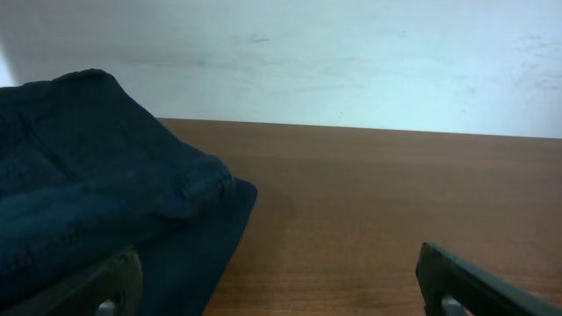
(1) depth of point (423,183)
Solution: 459 millimetres.
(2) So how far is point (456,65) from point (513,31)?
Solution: 111 millimetres.
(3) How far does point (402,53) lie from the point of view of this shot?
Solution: 561 millimetres.
